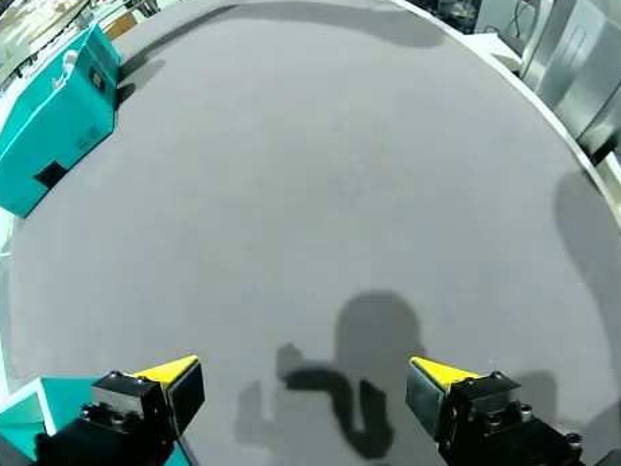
Which is closer: the surface at (97, 411), the surface at (458, 230)? surface at (97, 411)
the depth at the surface at (123, 255), in centimeters? Leave out the unit. 29.3
Find the distance between the surface at (388, 229) and the surface at (257, 34). Report lengths in centimeters. Leave out the unit. 43.8
Please tell me the depth of the surface at (206, 125) as seen from the camera. Report lengths in centimeters. Leave out the unit. 34.6
dist the surface at (310, 86) to the surface at (123, 255), in centimeters? Leave out the unit. 32.0
Taking depth into account, what's the distance between the surface at (97, 411) and the surface at (458, 230), in centimeters? Leave out the unit. 29.4
With the surface at (388, 229) as zero, what's the depth of the surface at (310, 86), in centimeters? Leave out the unit. 8.5
Estimate the camera's range to the surface at (257, 34). Report lengths in centimeters. Leave out the unit. 42.9
